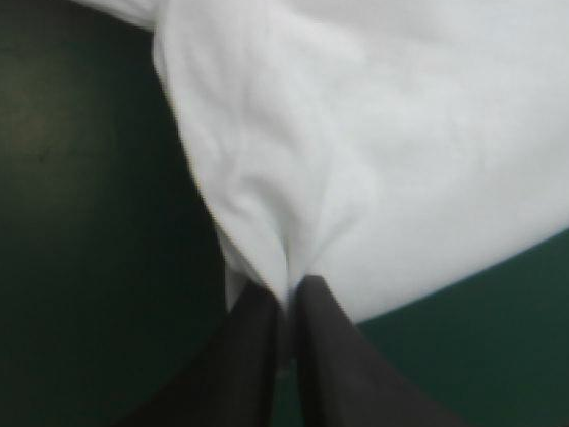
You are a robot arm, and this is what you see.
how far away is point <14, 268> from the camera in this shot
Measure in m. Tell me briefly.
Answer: The depth is 0.149 m.
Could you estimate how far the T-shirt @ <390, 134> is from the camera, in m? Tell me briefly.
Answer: It's about 0.135 m away.
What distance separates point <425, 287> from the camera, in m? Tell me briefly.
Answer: 0.156 m, roughly.
